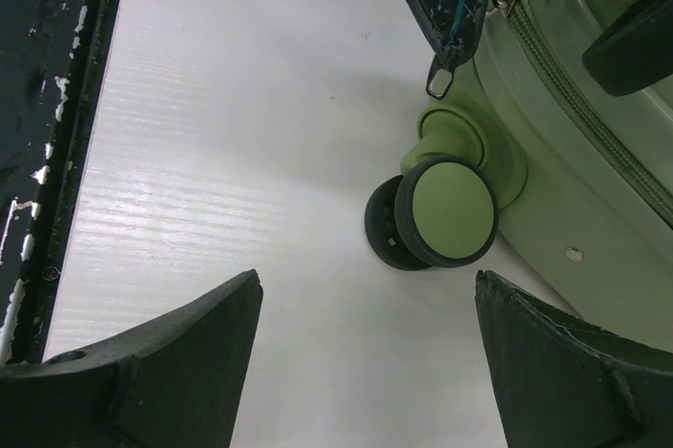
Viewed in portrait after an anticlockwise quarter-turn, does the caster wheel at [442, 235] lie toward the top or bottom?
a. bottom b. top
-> b.
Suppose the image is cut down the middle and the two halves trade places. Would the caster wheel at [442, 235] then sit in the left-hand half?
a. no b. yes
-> b.
